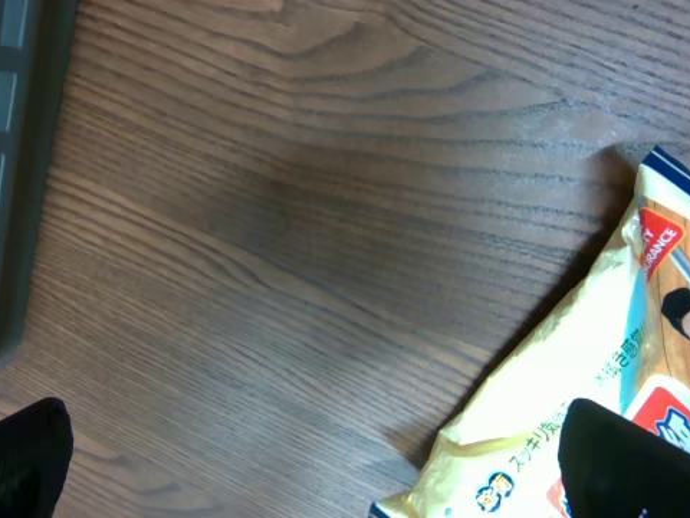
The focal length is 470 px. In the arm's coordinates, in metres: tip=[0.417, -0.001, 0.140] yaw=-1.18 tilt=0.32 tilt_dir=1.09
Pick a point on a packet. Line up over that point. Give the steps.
Packet: at (647, 343)
Where the gripper would land: (365, 267)
Error right in the image ≈ 0.120 m
Error up in the image ≈ -0.020 m
Image right, in the arm's axes = (cos(yaw), sin(yaw)) = (cos(-1.18), sin(-1.18)) = (0.381, -0.925)
Image up, in the arm's axes = (-sin(yaw), cos(yaw)) = (0.925, 0.381)
Move = error right · image right + error up · image up = 0.120 · (0.381, -0.925) + (-0.020) · (0.925, 0.381) = (0.027, -0.119) m
New position = tip + move = (0.417, -0.001) + (0.027, -0.119) = (0.444, -0.120) m
Length of the move = √(0.027² + (-0.119)²) = 0.122 m
Lined up already (within 0.02 m)? 0.122 ≥ 0.02, so no
